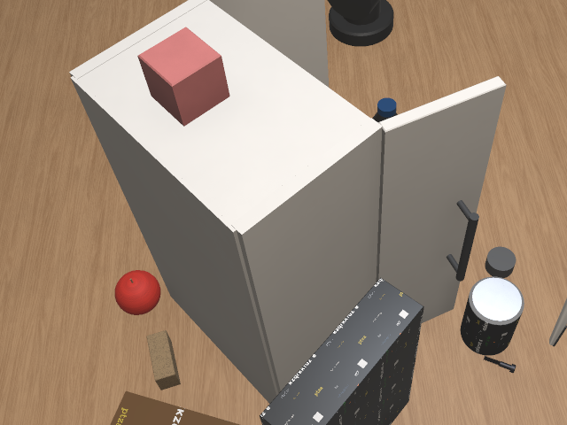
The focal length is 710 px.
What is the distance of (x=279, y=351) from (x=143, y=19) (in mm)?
948

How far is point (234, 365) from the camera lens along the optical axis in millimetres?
1063

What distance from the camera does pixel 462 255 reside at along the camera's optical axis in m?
0.873

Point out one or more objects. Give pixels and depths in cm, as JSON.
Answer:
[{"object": "box", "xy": [163, 359], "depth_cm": 103.7}, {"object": "cylinder", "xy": [500, 262], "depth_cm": 109.6}, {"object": "cube", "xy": [184, 75], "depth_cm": 65.3}, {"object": "can", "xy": [491, 315], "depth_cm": 95.4}]

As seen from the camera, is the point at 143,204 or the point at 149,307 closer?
the point at 143,204

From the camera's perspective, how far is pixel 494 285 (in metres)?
0.979

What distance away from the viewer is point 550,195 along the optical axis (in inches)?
46.73

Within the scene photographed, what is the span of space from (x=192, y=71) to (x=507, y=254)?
650mm

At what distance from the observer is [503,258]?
1100 mm

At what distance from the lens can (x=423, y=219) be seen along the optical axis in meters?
0.828

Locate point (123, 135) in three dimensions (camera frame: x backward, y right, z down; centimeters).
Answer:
(-72.0, -16.0, -7.7)

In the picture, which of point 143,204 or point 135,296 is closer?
point 143,204

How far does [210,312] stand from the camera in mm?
951

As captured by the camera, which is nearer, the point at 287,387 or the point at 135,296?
the point at 287,387

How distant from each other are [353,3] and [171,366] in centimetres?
75.6

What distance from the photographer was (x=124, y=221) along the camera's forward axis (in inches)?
48.52

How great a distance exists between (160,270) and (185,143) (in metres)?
0.415

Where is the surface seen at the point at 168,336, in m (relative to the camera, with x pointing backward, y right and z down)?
(-1.079, -0.172, 0.186)
